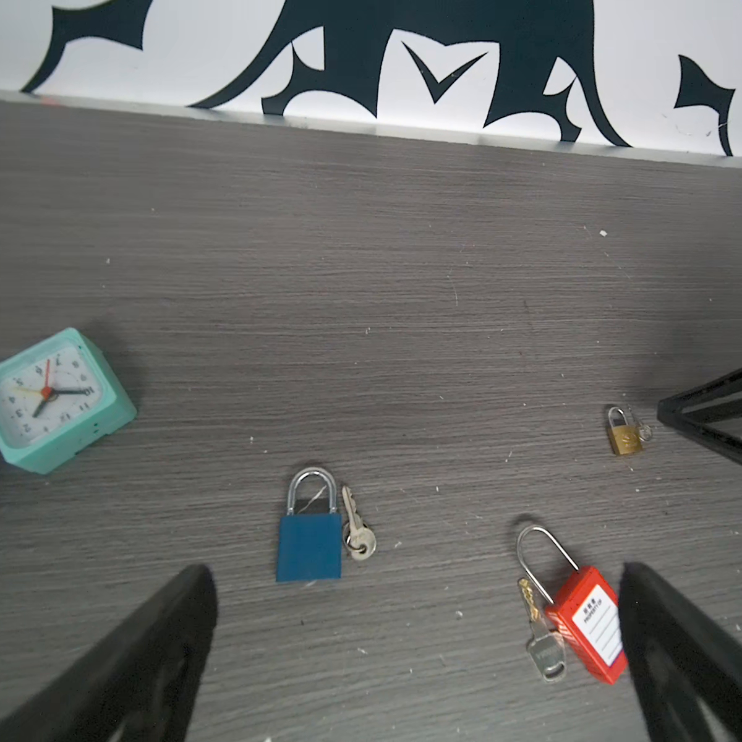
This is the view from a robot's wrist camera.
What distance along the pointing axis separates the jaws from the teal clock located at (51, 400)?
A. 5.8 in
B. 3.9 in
A.
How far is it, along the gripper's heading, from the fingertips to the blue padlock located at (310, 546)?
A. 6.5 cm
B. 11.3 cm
B.
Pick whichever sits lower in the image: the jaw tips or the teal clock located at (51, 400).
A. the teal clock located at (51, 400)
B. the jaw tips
B.
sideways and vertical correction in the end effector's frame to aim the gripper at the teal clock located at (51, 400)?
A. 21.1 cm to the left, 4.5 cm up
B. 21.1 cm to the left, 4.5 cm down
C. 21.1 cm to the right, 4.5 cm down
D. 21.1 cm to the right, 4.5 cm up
B.
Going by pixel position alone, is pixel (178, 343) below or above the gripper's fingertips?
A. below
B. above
B.
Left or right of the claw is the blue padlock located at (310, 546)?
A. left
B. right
A.
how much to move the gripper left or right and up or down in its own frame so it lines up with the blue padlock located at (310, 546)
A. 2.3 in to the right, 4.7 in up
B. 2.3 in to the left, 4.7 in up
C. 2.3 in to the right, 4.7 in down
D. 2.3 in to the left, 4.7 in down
D.
